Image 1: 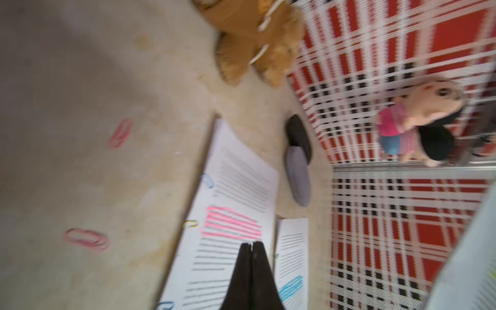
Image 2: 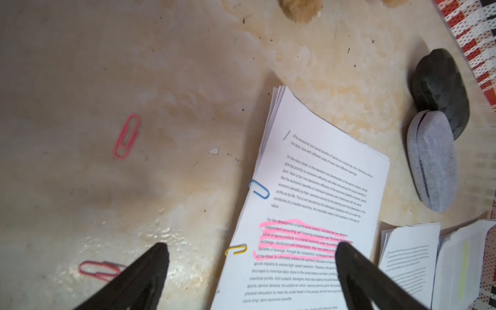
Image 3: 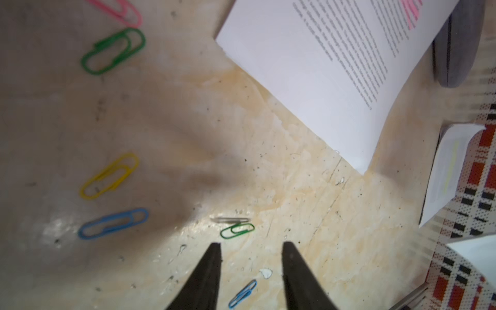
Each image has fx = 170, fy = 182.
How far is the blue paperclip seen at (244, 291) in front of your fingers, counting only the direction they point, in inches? 0.7 in
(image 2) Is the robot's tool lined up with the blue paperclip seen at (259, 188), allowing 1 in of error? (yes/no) yes
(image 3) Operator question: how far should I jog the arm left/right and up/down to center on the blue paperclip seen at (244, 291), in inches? left by 0.2 in and down by 2.9 in
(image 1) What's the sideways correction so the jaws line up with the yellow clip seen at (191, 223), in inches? left by 2.8 in
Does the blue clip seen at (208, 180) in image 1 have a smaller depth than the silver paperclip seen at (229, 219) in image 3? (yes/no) no
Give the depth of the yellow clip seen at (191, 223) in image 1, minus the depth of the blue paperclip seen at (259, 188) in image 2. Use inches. 1.9 in
